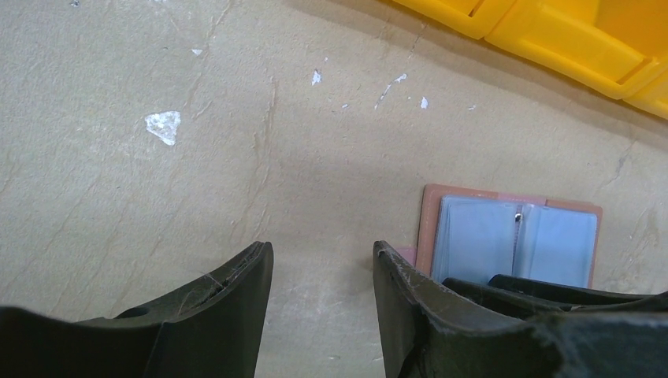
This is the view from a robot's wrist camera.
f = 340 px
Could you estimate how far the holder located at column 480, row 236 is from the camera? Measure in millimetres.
Its depth is about 233 millimetres.
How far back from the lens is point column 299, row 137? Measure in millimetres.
It's 193 millimetres away.
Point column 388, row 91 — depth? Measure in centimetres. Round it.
Depth: 21 centimetres.
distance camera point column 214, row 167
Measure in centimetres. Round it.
I'd estimate 18 centimetres.
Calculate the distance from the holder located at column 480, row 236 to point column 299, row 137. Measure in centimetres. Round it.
Roughly 14 centimetres in a straight line.
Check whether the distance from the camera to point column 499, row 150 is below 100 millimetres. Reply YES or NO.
NO
